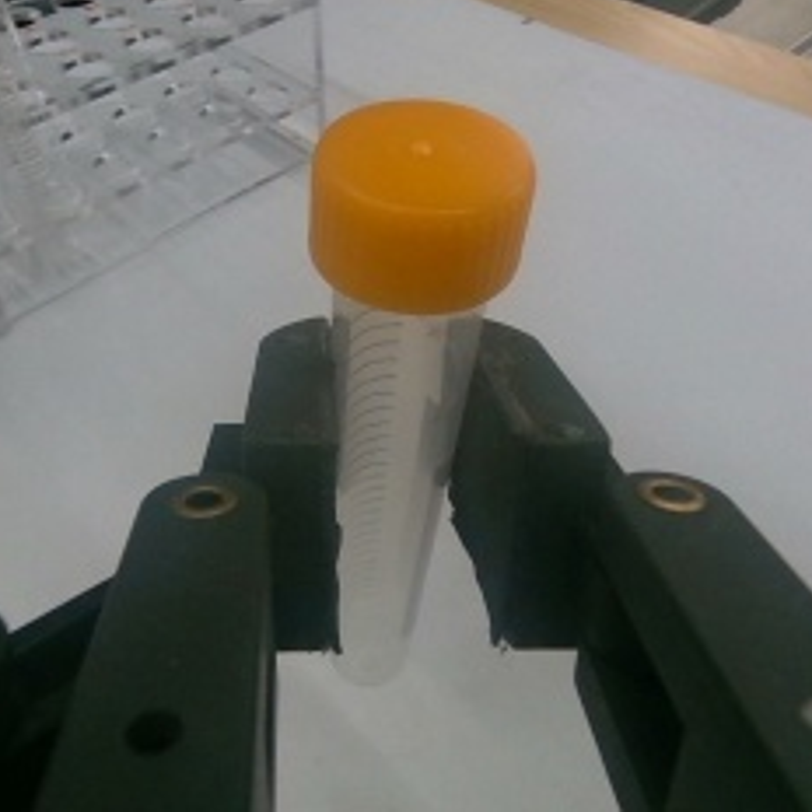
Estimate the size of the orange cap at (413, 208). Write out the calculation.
Actual size ≈ 1.7 cm
Edges: (313, 208), (526, 208)
Size in pixels = 526 - 313 = 213 px
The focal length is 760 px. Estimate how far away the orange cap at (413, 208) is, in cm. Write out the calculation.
Depth = focal length · actual size / size in pixels = 760 · 1.7 / 213 = 6.1 cm
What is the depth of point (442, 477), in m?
0.087
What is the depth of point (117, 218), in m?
0.280
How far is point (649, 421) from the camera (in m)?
0.233
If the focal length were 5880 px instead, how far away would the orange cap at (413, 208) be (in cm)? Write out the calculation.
Depth = focal length · actual size / size in pixels = 5880 · 1.7 / 213 = 46.9 cm
